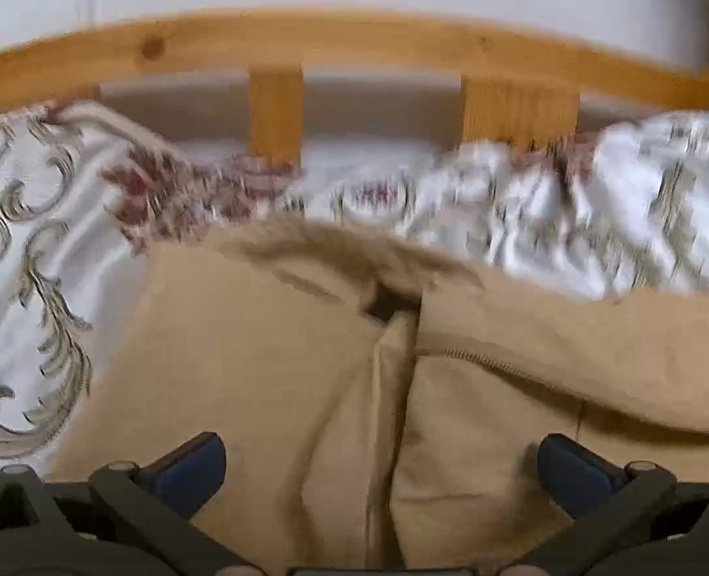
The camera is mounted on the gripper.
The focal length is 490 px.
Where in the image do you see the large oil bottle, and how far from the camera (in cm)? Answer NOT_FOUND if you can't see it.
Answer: NOT_FOUND
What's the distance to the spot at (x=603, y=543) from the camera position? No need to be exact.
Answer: 6 centimeters
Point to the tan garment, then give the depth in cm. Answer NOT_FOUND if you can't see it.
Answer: (x=272, y=390), 20 centimeters
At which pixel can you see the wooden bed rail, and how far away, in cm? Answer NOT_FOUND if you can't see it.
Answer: (x=312, y=38), 37 centimeters
